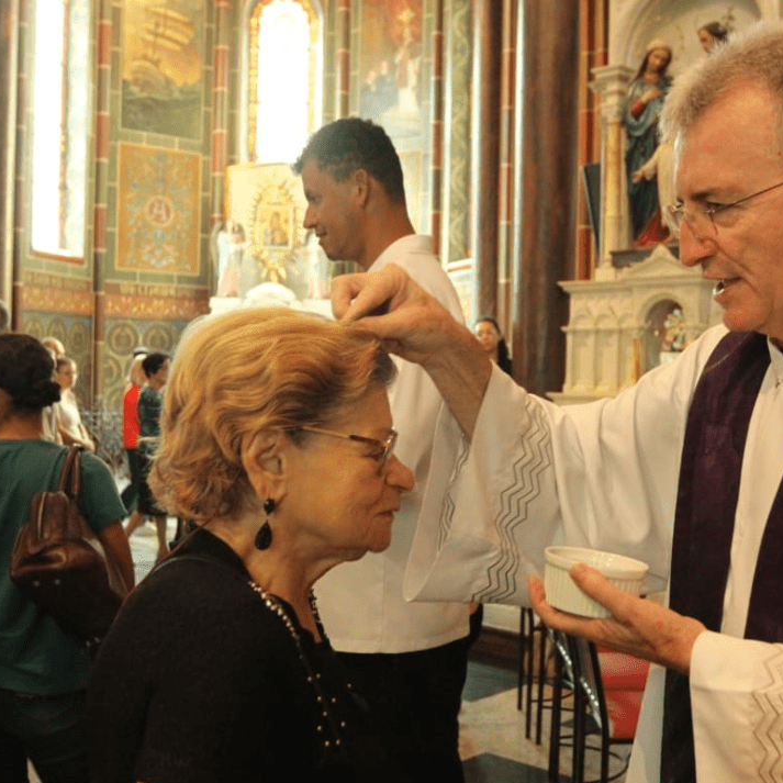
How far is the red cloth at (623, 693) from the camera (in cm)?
364.6
